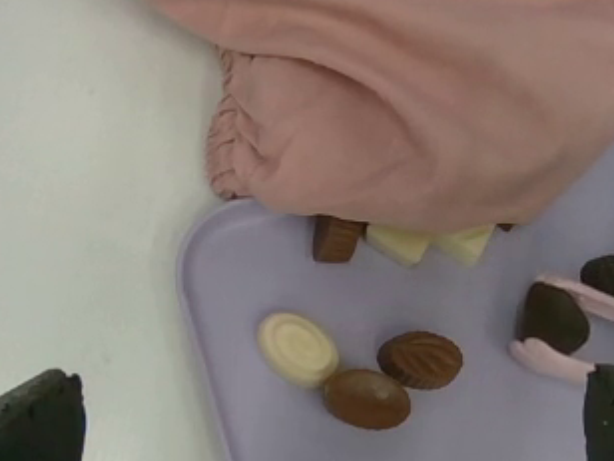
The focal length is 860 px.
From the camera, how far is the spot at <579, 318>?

38 cm

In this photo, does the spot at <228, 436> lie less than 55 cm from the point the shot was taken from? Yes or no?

yes

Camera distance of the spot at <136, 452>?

35 cm

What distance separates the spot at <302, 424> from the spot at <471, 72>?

16 cm

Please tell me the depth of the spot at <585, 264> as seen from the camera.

40 cm

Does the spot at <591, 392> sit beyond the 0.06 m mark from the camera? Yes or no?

yes

